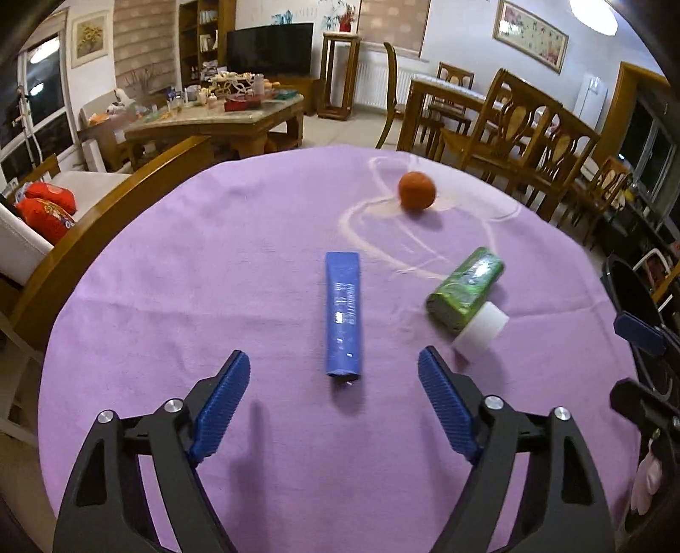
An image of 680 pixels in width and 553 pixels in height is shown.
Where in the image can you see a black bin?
[628, 289]

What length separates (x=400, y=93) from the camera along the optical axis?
7.936 ft

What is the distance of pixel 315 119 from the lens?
2.541 metres

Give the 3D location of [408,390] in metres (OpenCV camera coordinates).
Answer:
(0.039, 0.056, 0.129)

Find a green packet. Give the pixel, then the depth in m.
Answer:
[465,286], 0.152 m

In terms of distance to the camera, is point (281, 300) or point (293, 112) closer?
point (281, 300)

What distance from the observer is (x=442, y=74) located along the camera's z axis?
209.5 cm

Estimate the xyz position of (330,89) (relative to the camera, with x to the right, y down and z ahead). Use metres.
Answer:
(-0.047, -2.371, 2.532)

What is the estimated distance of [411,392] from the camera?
5.04 inches

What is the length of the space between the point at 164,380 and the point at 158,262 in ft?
0.288

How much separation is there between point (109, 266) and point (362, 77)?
3.445m

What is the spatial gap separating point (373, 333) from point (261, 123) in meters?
1.547

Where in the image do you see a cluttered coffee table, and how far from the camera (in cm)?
(221, 115), 123.2 cm

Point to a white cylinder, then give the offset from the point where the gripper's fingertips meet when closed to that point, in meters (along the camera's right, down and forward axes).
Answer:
[480, 329], offset (0.079, -0.011, -0.005)

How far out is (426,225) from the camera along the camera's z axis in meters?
0.218

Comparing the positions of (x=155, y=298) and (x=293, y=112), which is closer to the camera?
(x=155, y=298)

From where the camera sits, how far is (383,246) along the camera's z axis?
0.195 meters

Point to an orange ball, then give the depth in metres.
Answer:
[417, 190], 0.210 metres

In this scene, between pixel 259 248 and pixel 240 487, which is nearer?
pixel 240 487

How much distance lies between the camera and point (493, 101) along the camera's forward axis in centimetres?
86.2

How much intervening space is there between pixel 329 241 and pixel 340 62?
3.295 metres

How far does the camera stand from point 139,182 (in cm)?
50.4

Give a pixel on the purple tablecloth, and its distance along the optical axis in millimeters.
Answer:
[213,298], 151 millimeters
